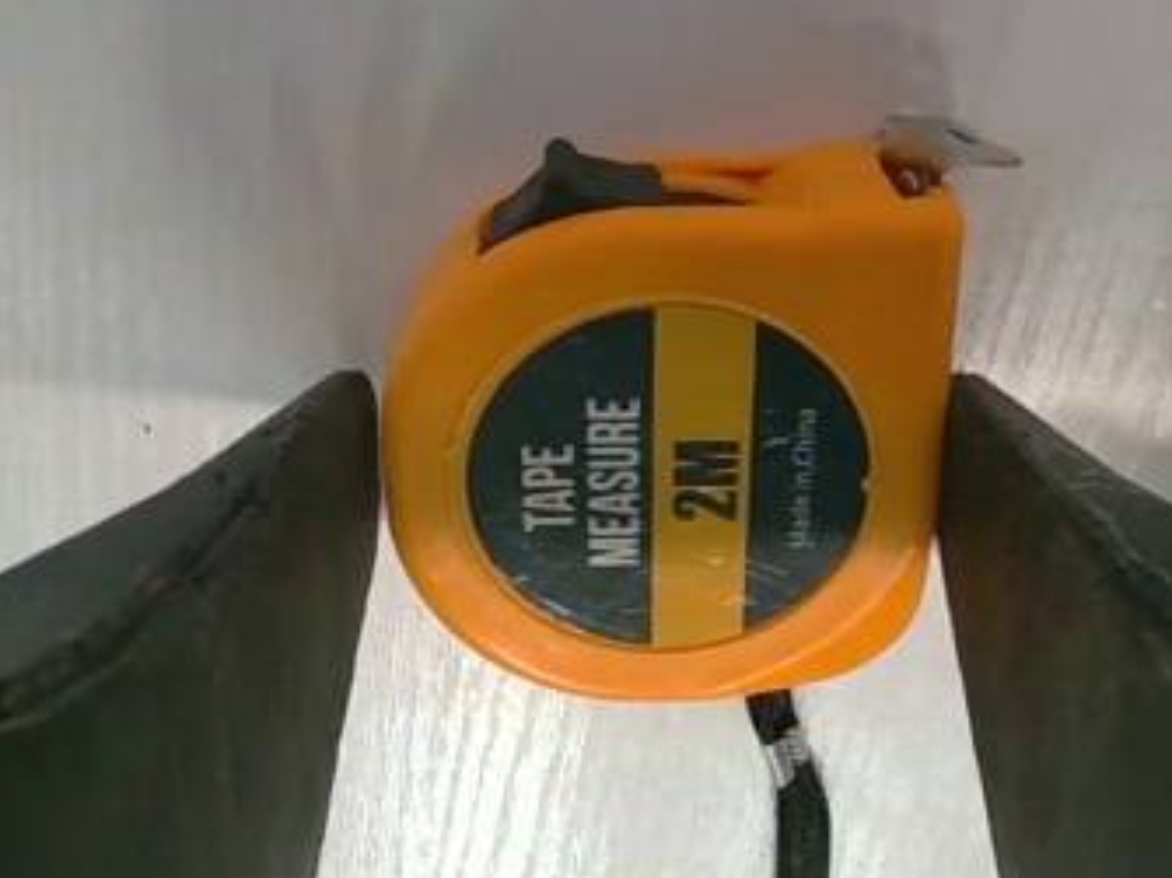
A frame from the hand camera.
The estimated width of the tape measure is 5.3 centimeters.
